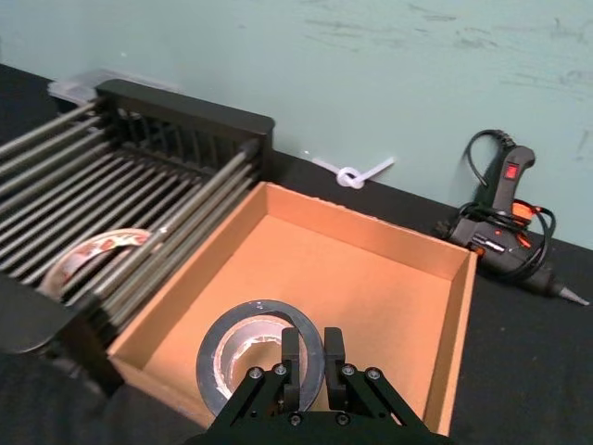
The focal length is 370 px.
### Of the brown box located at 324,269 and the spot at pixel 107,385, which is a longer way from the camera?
The farther one is the brown box located at 324,269.

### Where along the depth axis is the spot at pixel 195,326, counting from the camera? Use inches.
About 11.1 in from the camera.

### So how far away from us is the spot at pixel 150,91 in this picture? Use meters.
The depth is 0.386 m.

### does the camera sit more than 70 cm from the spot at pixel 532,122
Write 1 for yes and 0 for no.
0

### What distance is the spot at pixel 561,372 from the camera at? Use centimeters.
It's roughly 26.4 cm from the lens.

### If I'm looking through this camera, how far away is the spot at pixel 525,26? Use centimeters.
The depth is 27.2 cm.

